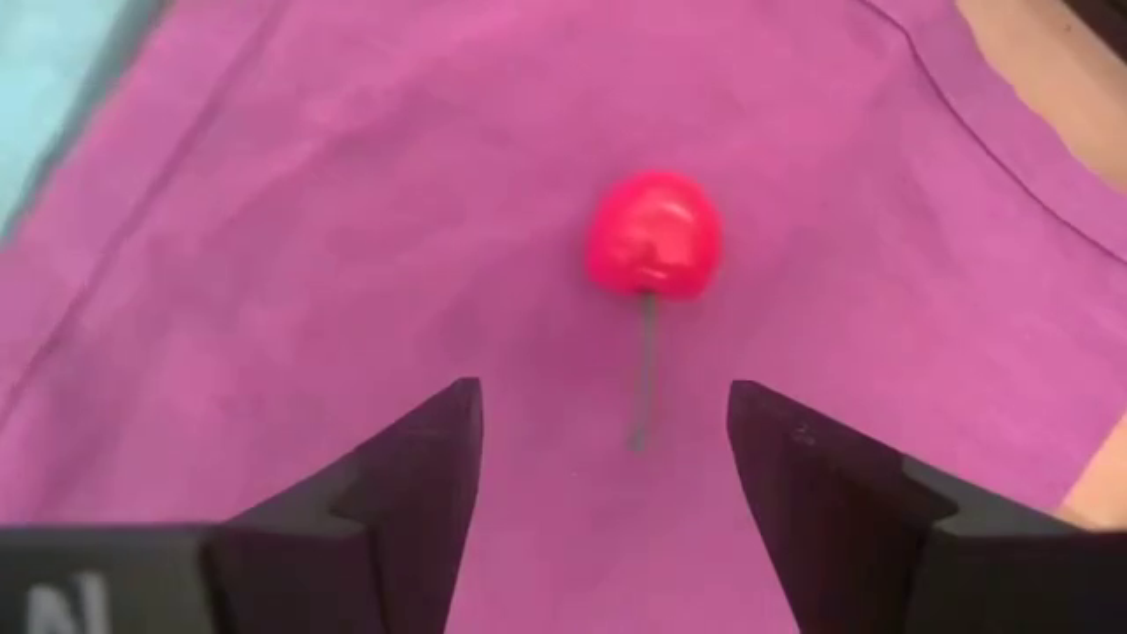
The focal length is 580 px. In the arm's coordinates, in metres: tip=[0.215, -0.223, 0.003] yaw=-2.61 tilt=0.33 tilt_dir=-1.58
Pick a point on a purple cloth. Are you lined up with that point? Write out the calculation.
Purple cloth: at (266, 265)
Spot straight below the gripper: (604, 395)
Gap right in the image ≈ -0.065 m
Gap up in the image ≈ 0.027 m
Image right, in the arm's axes = (cos(yaw), sin(yaw)) = (cos(-2.61), sin(-2.61)) = (-0.862, -0.507)
Image up, in the arm's axes = (-sin(yaw), cos(yaw)) = (0.507, -0.862)
Move = gap right × image right + gap up × image up = -0.065 × (-0.862, -0.507) + 0.027 × (0.507, -0.862) = (0.070, 0.010) m
Goal = tip + move = (0.215, -0.223) + (0.070, 0.010) = (0.285, -0.213) m
Distance to move = √(0.070² + 0.010²) = 0.071 m
Lined up (within 0.02 m)? 0.071 ≥ 0.02, so no
